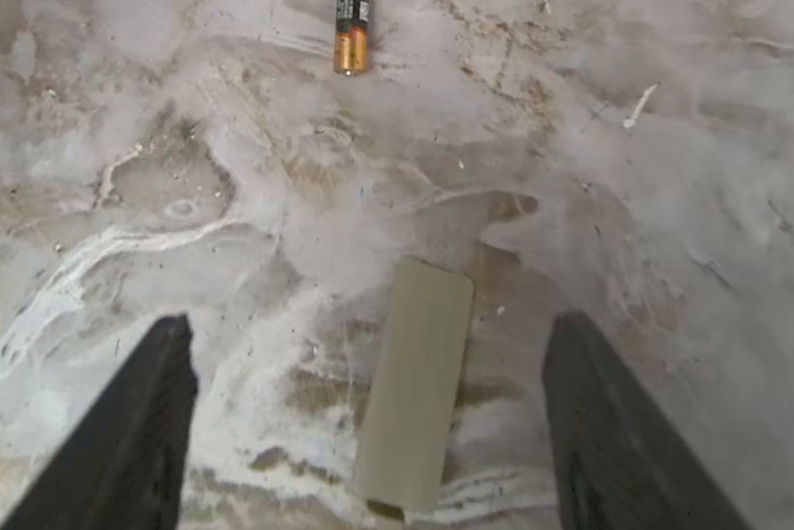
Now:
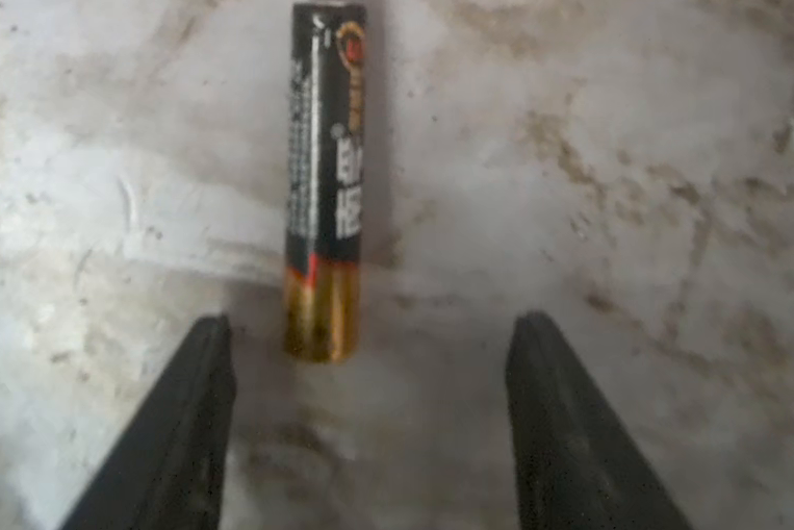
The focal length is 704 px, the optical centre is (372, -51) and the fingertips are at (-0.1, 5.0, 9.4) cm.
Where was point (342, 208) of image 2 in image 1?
[362, 8]
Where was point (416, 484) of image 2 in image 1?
[388, 146]
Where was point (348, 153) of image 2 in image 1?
out of view
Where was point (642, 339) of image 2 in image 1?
[486, 87]
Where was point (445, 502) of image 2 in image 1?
[401, 155]
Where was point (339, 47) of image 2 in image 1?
out of view
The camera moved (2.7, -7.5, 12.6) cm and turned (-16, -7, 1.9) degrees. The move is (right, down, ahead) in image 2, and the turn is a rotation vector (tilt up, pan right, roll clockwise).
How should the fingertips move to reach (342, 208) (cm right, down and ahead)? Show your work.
Match in image 1: (362, 8)
Lens distortion: small
Without the rotation = (362, 8) rotated by (16, 7, -1.9) degrees = (448, -192)
Parallax in y = -192 - 208 = -400 px
Pixels from centre = -192 - (-51) = -141 px
Depth = (focal length * move down - pixels from centre * move ahead) / parallax = (704 * (-7.5) - (-141) * 12.6) / (-400) = (-5280 - (-1776.6)) / (-400) = -3503.4 / (-400) = 8.8 cm
Right of the camera ≈ -0.4 cm
Down from the camera ≈ 3.0 cm
From the fingertips = (right, down, depth) - fingertips = (-0.4, 3.0, 8.8) - (-0.1, 5.0, 9.4) = (-0.3, -2.0, -0.6) cm
Would the fingertips close on that exact spot? no
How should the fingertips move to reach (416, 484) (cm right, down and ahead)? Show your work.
Match in image 1: (388, 146)
Lens distortion: small
Without the rotation = (388, 146) rotated by (16, 7, -1.9) degrees = (476, -57)
Parallax in y = -57 - 484 = -541 px
Pixels from centre = -57 - (-51) = -6 px
Depth = (focal length * move down - pixels from centre * move ahead) / parallax = (704 * (-7.5) - (-6) * 12.6) / (-541) = (-5280 - (-75.6)) / (-541) = -5204.4 / (-541) = 9.6 cm
Right of the camera ≈ 0.6 cm
Down from the camera ≈ 6.8 cm
From the fingertips = (right, down, depth) - fingertips = (0.6, 6.8, 9.6) - (-0.1, 5.0, 9.4) = (0.7, 1.8, 0.2) cm
Would the fingertips close on that exact spot? maybe
